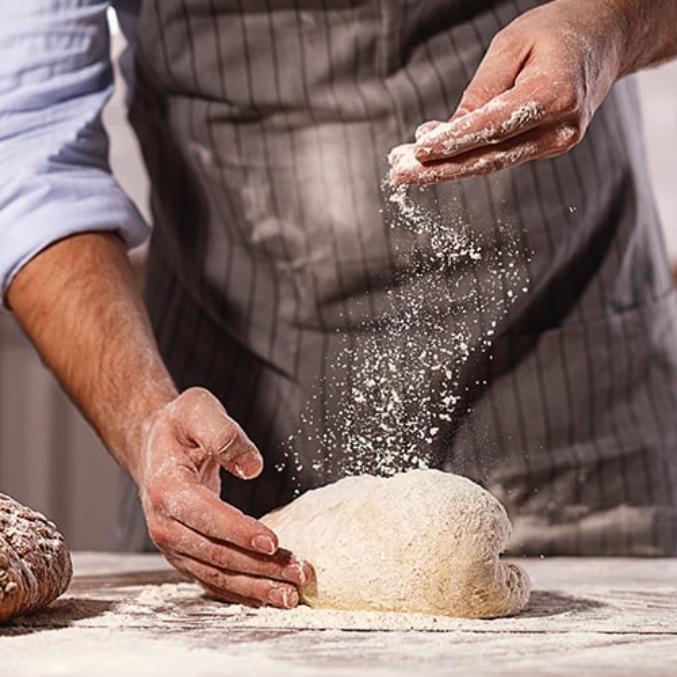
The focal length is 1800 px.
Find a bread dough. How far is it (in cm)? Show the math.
Pixel: (404, 546)
Edges: (263, 519), (523, 570)
Size in pixels = sqrt((523 - 263)^2 + (570 - 519)^2) = 265 px
True size: about 22.0 cm
Depth = focal length * true size / size in pixels = 1800 * 22.0 / 265 = 149.4 cm
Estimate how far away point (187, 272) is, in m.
2.064
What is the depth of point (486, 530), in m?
1.491
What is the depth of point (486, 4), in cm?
196.5
